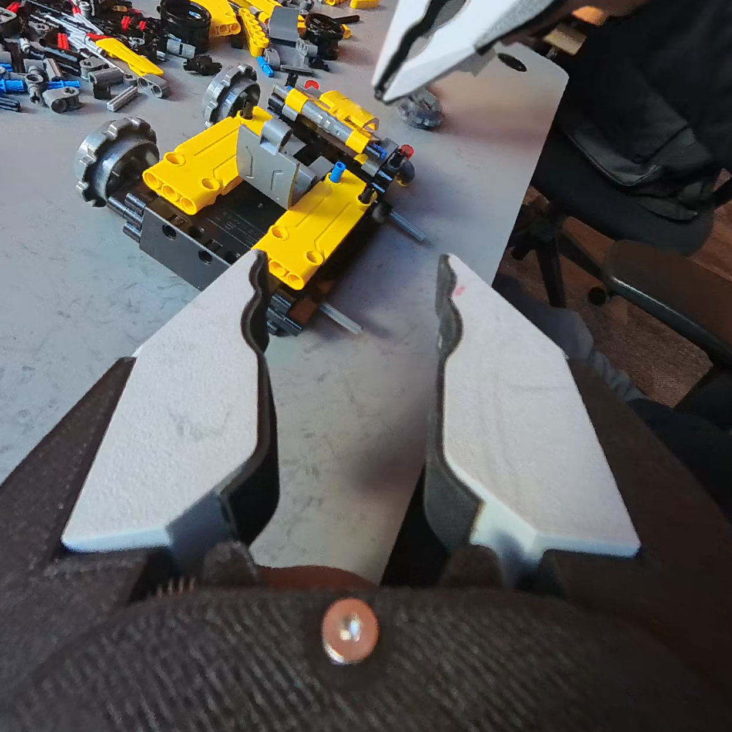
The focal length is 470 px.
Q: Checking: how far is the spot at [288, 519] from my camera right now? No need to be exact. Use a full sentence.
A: The distance between the camera and the spot at [288, 519] comes out to 0.16 m.
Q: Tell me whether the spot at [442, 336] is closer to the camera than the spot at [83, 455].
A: No.
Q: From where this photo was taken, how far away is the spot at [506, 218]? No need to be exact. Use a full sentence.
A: From the viewpoint of this photo, the spot at [506, 218] is 0.30 m away.
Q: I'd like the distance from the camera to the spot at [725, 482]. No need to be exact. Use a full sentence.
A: The camera sees the spot at [725, 482] at a depth of 0.27 m.
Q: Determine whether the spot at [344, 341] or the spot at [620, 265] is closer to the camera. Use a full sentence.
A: Of the spot at [620, 265] and the spot at [344, 341], the one nearer the lens is the spot at [344, 341].
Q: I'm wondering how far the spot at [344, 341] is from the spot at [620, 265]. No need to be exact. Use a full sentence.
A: Taking depth into account, the spot at [620, 265] and the spot at [344, 341] are 0.31 m apart.
